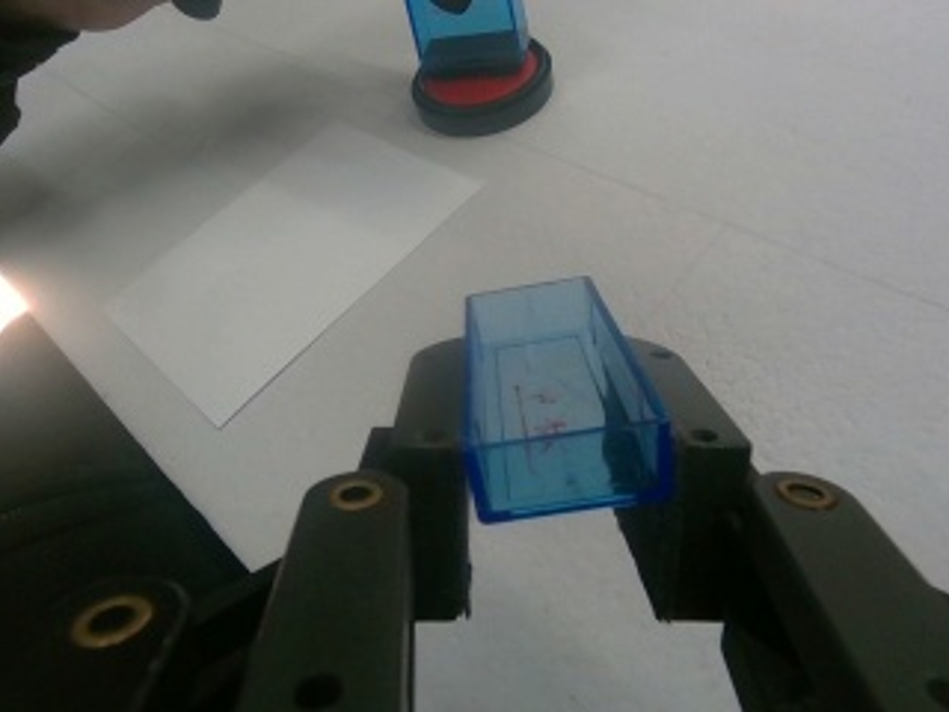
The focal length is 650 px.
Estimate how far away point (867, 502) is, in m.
0.173
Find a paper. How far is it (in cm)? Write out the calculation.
Location: (244, 292)
Endpoints: (161, 368), (396, 150)
Size in the image = √((396 - 161)² + (368 - 150)²) = 321 px
Actual size ≈ 14.3 cm
Depth = focal length × actual size / size in the image = 650 × 14.3 / 321 = 29.0 cm
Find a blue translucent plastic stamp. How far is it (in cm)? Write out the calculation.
Location: (594, 449)
Endpoints: (465, 408), (651, 386)
Size in the image = √((651 - 465)² + (408 - 386)²) = 187 px
Actual size ≈ 2.4 cm
Depth = focal length × actual size / size in the image = 650 × 2.4 / 187 = 8.3 cm
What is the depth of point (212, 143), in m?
0.344
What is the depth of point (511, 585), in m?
0.180
